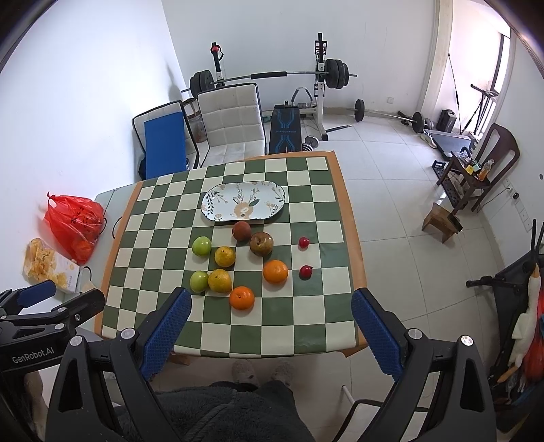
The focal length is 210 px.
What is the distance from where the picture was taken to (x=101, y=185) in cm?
89.4

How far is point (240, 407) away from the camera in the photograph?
0.876 ft

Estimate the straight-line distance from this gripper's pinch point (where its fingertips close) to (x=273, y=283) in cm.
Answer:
41.6

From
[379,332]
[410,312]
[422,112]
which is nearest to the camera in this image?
[379,332]

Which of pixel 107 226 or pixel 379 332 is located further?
pixel 107 226

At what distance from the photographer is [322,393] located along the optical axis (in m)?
0.890

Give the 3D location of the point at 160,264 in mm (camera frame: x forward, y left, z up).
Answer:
(603, 354, -106)

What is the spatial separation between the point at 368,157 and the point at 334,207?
1.533 meters

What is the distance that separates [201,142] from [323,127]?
139.5 centimetres

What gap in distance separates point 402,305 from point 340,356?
1.689 feet

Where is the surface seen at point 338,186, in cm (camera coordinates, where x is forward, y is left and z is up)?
(69.5, -23.7, 15.7)

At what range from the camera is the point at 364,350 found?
98.9 centimetres

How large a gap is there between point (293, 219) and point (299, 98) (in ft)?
6.751

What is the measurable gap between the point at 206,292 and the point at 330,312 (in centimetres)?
34.0

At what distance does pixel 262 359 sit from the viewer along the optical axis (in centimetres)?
102.1

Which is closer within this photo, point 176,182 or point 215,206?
point 215,206

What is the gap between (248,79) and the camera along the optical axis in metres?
1.750

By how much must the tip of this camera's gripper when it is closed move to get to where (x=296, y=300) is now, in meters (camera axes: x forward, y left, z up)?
(0.388, -0.068, -0.140)

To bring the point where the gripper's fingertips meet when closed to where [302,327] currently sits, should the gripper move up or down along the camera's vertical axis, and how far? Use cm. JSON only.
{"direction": "down", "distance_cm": 20.3}

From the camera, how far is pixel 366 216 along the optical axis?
1470 mm

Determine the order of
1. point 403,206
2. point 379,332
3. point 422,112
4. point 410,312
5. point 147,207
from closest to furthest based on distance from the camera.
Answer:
point 379,332 → point 147,207 → point 410,312 → point 403,206 → point 422,112

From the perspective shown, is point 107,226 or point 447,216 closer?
point 107,226

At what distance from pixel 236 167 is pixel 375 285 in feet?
3.564

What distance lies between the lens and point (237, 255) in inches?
23.55

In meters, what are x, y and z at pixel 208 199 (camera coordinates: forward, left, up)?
(0.695, 0.214, 0.111)

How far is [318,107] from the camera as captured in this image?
1968 millimetres

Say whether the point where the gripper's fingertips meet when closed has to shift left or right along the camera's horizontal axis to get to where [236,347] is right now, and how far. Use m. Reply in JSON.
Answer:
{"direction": "left", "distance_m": 0.087}
